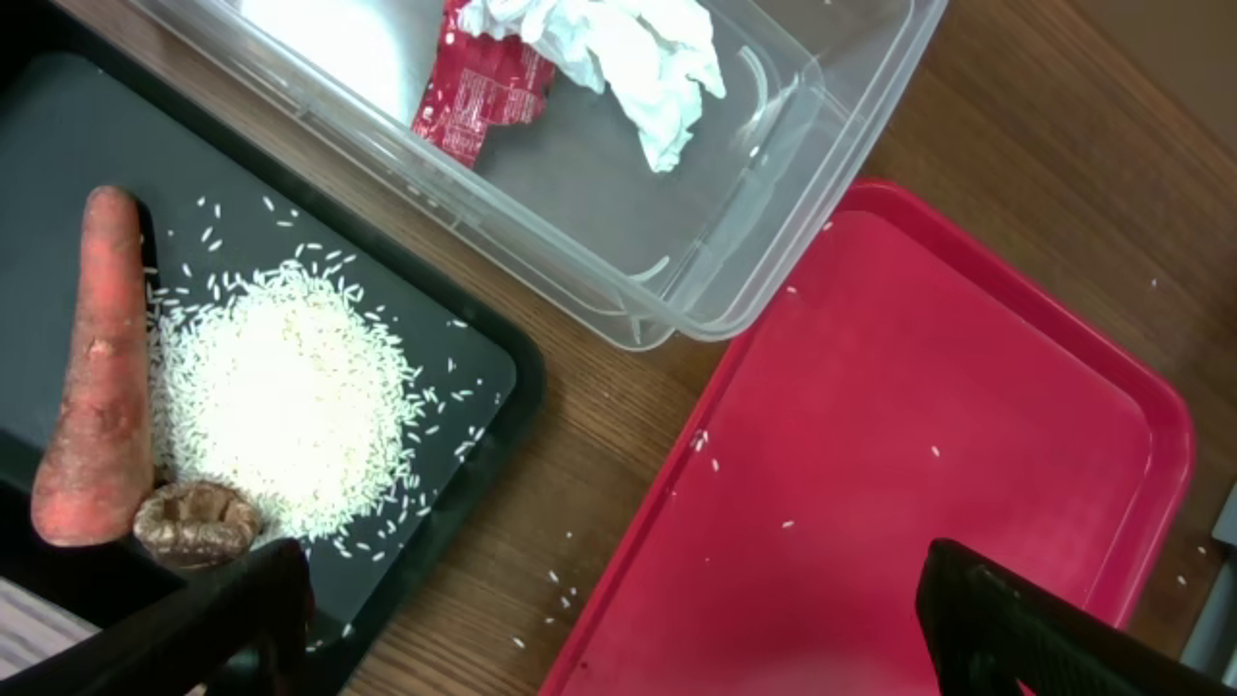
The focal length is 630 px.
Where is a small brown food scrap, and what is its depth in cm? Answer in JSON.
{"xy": [196, 524], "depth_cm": 25.3}
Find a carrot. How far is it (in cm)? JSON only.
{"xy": [97, 466], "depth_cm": 24.0}
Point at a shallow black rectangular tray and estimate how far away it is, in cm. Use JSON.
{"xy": [101, 126], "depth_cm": 27.0}
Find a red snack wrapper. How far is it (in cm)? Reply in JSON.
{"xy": [491, 76], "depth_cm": 28.4}
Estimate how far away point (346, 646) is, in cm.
29.0
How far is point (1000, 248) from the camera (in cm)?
37.1
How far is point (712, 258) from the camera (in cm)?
32.2
